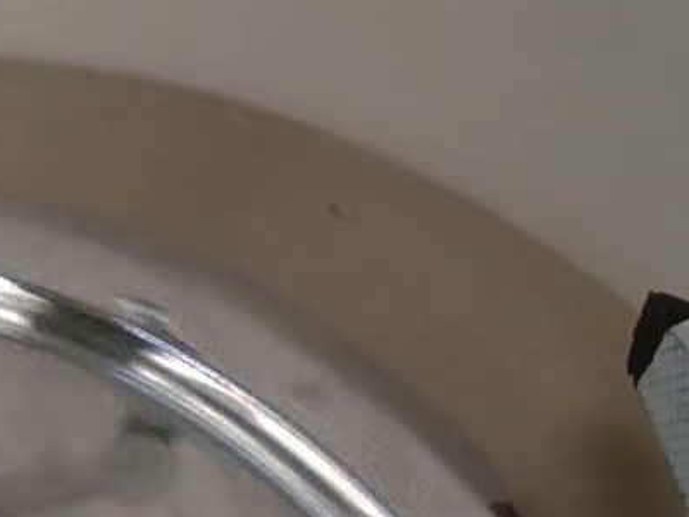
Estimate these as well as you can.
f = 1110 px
Question: Depth estimate for the surface at <602, 404>, please. Measure in centimetres.
Answer: 14.8

Question: How far away does the surface at <510, 317> sit from the point where this was shot in centimetres?
Answer: 15.4

Question: How far does the surface at <164, 119> lie from the point of view of this shot in centimetres?
Answer: 17.3

